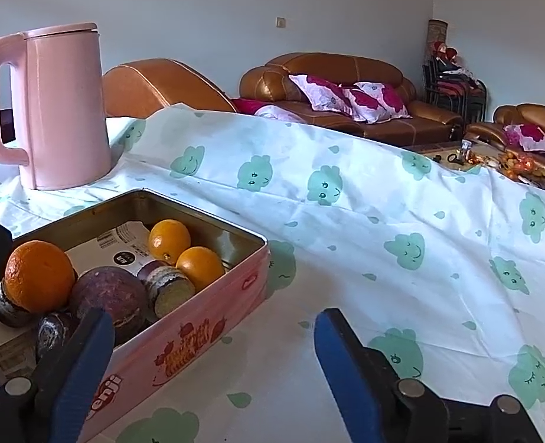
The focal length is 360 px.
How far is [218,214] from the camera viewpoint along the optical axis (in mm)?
365

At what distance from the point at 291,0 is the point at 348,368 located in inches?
127.69

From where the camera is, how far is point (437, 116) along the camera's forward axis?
3.188 meters

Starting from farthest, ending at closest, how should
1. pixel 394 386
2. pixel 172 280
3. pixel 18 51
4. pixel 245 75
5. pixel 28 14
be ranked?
pixel 245 75 > pixel 28 14 > pixel 18 51 > pixel 172 280 > pixel 394 386

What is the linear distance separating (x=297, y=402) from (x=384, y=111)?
9.588 feet

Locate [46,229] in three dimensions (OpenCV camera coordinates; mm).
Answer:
(-177, 7, 246)

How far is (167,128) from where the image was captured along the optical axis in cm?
50.7

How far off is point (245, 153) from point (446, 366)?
0.360m

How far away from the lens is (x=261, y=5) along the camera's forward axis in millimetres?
2563

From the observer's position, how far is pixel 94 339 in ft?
0.295

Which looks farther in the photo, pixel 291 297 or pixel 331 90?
pixel 331 90

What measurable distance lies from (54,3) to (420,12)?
398.5 centimetres

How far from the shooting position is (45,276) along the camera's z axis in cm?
18.5

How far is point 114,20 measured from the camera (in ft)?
6.453

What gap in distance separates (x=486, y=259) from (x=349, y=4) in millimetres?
3494

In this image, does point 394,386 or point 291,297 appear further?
point 291,297

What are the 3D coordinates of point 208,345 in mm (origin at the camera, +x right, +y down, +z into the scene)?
(-40, 80, 221)

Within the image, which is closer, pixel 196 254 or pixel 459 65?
pixel 196 254

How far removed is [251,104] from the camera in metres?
1.581

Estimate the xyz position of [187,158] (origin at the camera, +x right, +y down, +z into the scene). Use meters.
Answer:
(-0.116, -0.087, 0.484)

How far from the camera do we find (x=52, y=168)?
0.398 meters

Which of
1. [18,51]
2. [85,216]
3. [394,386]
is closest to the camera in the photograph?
[394,386]

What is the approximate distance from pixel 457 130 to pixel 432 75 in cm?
93.3
